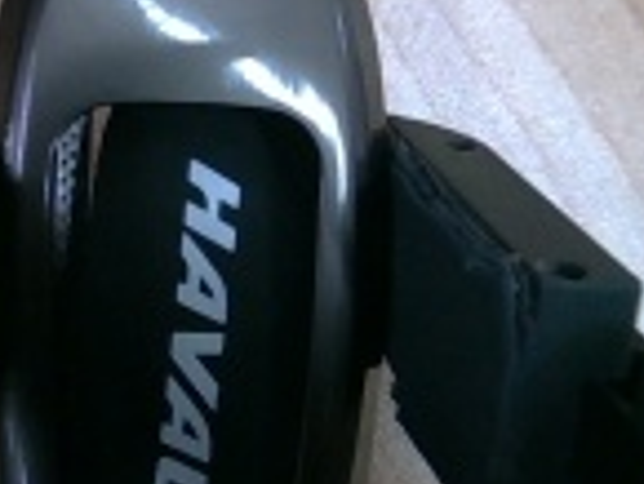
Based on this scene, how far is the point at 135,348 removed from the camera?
0.274 feet

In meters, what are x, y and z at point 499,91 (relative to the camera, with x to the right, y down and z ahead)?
(0.021, -0.019, 0.124)

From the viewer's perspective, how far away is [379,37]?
122mm

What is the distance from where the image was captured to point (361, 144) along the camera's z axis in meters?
0.085

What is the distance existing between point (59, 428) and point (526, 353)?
0.039 m

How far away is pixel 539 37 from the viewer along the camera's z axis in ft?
0.409

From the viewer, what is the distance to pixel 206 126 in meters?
0.081

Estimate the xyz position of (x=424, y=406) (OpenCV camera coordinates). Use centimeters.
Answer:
(0.8, 1.3, 8.6)

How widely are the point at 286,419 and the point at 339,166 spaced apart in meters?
0.022

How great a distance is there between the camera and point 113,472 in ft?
0.281

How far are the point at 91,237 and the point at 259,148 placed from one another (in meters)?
0.016

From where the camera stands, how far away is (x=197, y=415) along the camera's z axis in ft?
0.278

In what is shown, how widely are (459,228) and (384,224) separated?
11 millimetres

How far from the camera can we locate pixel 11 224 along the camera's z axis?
8.0cm

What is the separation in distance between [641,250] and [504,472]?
0.058 m

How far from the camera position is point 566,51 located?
125 millimetres

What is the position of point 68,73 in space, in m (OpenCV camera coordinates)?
(-0.021, -0.014, 0.078)
